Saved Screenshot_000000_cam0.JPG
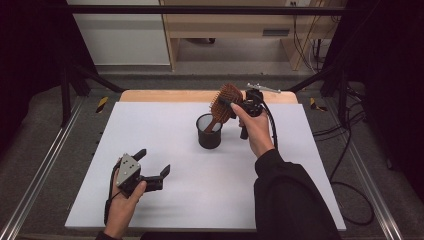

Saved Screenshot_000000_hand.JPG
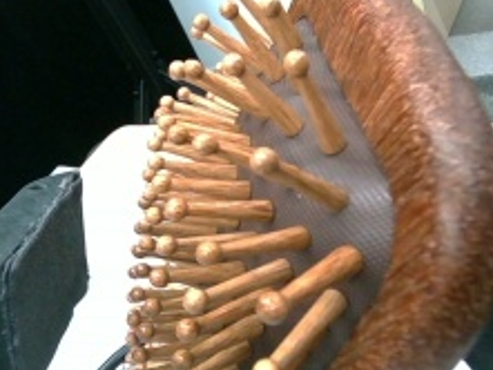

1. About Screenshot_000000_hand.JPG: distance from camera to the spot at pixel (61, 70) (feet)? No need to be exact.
5 ft
